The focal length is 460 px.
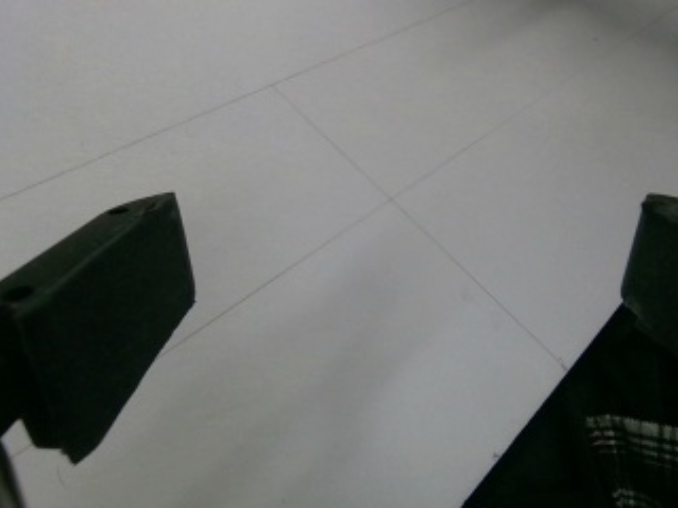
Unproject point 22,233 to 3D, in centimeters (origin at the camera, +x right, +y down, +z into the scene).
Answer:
(-12.1, -0.8, 18.6)

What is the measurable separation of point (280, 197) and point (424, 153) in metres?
0.080

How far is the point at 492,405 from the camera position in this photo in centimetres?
17.4

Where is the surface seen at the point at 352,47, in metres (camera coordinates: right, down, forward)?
(0.009, -0.123, 0.273)

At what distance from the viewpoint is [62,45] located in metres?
0.240

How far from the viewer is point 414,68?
272mm

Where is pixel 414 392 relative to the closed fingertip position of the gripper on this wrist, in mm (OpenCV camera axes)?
(15, 57, 66)

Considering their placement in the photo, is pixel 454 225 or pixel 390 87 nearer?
pixel 454 225

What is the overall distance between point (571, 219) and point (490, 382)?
0.104 metres

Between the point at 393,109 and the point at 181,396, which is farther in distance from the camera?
the point at 393,109

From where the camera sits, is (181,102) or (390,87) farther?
(390,87)

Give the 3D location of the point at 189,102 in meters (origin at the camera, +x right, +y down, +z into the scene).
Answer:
(-0.073, -0.075, 0.233)

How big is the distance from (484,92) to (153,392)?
235 mm

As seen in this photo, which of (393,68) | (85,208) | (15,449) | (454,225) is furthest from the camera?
(393,68)

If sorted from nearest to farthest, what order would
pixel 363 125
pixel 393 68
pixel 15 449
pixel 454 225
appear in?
1. pixel 15 449
2. pixel 454 225
3. pixel 363 125
4. pixel 393 68

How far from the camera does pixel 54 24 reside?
0.247 m

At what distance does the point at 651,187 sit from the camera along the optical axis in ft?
0.816

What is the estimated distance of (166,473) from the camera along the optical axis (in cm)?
15.0

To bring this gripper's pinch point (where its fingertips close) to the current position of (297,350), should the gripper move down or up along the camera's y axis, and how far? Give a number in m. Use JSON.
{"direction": "down", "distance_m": 0.041}

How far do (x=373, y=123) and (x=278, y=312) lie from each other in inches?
4.64

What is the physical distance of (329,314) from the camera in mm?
185

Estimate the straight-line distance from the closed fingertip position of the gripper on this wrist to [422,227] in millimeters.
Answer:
109

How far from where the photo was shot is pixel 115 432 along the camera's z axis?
0.154 m

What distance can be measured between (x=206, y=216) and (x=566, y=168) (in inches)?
7.54

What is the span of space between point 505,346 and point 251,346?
103 mm

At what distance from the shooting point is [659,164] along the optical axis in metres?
0.260

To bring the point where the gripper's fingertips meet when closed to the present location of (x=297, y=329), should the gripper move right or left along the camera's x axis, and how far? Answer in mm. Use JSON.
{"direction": "left", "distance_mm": 29}
